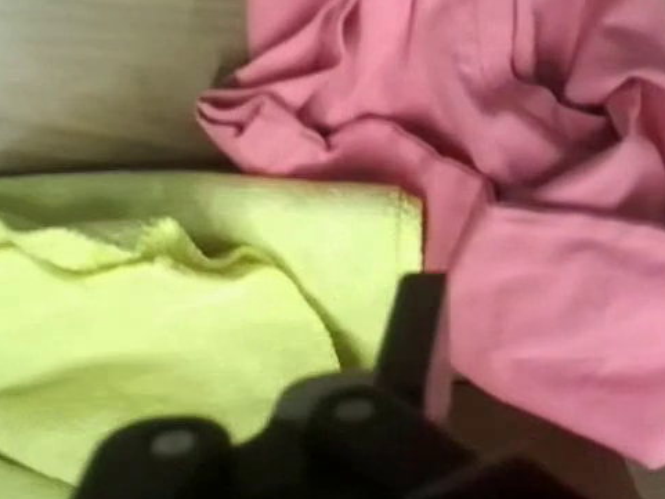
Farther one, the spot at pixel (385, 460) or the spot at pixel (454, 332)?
The spot at pixel (454, 332)
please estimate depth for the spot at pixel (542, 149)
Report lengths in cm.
~32 cm
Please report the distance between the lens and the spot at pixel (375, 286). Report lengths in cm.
~35 cm
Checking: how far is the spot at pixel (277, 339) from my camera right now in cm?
~36 cm
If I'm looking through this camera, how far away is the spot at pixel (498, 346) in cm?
~34 cm
